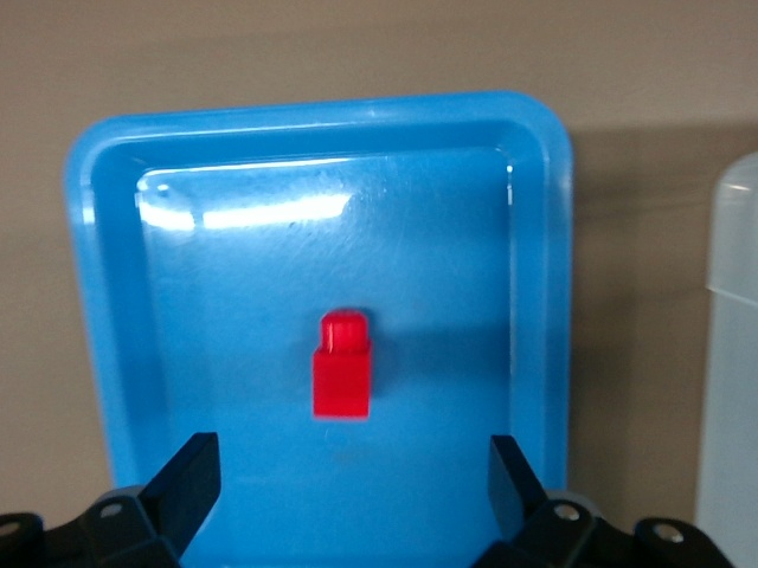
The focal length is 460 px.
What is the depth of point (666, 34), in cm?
24.3
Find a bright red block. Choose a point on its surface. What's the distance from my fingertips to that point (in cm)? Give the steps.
Where the fingertips would meet: pixel (353, 462), depth ≈ 16.4 cm
Bright red block: pixel (342, 367), depth ≈ 24.7 cm
Forward = object depth - fingertip depth = 24.7 - 16.4 = 8.3 cm
Right of the fingertips ≈ -1.1 cm
Down from the fingertips ≈ -2.0 cm
Distance = sqrt(forward^2 + right^2 + down^2) = sqrt(8.3^2 + (-1.1)^2 + (-2.0)^2) = 8.6 cm
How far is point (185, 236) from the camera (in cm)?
27.1
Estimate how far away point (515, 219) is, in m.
0.259
